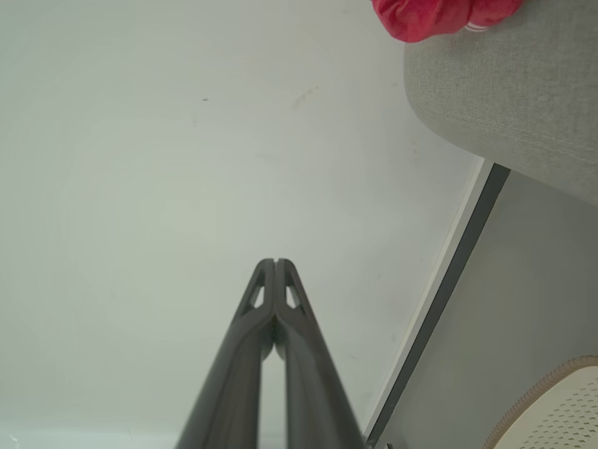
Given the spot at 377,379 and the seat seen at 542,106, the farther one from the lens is the spot at 377,379.
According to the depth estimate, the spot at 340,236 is 65.0 centimetres from the camera.
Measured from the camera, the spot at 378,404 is 90.1 centimetres away.
